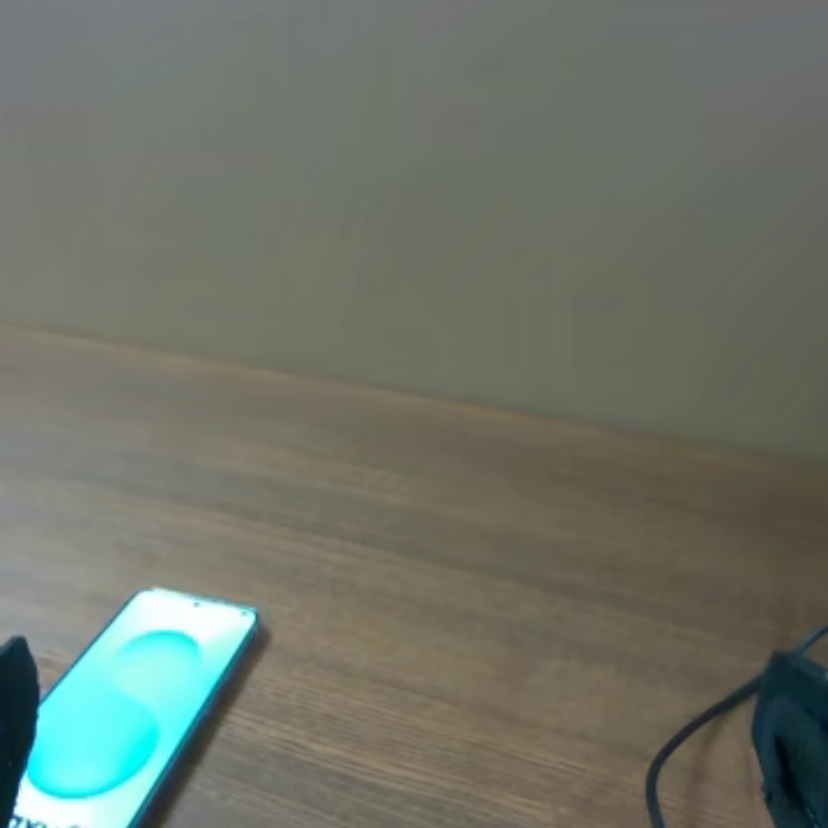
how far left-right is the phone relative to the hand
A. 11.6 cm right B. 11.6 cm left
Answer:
B
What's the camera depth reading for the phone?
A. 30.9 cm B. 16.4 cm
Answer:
A
